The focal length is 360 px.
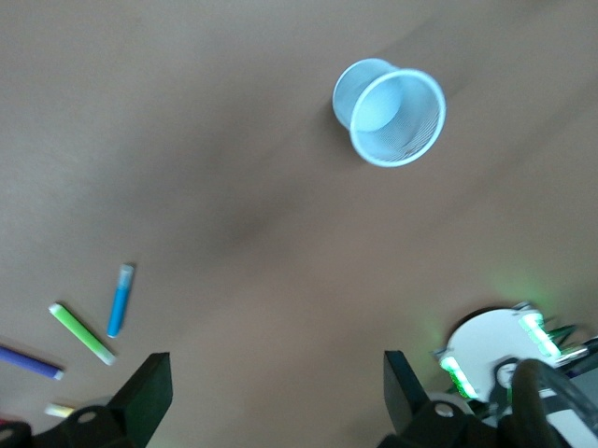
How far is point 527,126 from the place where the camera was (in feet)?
1.48

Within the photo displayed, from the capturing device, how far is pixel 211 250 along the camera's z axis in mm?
493

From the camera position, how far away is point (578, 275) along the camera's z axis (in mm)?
599

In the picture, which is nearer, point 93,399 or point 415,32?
point 415,32

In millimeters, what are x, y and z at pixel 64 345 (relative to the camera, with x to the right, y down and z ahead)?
(-364, 185, 551)

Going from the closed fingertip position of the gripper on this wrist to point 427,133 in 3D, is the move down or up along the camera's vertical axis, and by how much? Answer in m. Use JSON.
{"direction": "up", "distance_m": 0.150}

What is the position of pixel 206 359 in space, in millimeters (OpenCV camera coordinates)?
(-159, 224, 600)

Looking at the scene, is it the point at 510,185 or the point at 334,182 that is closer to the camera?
the point at 334,182

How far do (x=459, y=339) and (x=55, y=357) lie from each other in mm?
660

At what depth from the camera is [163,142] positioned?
0.41 m

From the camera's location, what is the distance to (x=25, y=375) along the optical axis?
0.57 m

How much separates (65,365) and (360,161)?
0.56 meters

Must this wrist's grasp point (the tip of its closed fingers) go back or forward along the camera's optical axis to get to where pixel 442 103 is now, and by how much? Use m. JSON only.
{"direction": "forward", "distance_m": 0.163}

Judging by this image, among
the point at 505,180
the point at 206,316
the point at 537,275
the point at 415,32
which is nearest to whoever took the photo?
the point at 415,32

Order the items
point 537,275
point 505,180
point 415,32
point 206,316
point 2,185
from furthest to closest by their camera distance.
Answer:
point 537,275
point 206,316
point 505,180
point 2,185
point 415,32

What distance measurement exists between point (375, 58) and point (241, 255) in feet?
0.98

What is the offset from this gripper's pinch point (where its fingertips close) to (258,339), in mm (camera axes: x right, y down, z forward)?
(-59, 126, 426)

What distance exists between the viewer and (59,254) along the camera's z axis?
0.47 meters

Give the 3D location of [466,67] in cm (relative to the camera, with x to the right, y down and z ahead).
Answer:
(18.8, -18.0, 40.7)

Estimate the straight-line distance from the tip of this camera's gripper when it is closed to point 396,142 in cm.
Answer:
28.7

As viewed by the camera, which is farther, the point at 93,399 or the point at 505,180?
the point at 93,399

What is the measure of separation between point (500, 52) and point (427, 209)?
0.20 metres

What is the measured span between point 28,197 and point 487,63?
1.830 feet

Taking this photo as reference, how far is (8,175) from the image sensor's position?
0.41 meters

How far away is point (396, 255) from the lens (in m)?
0.53

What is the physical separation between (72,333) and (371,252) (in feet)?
1.52

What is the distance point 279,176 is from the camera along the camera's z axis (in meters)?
0.45
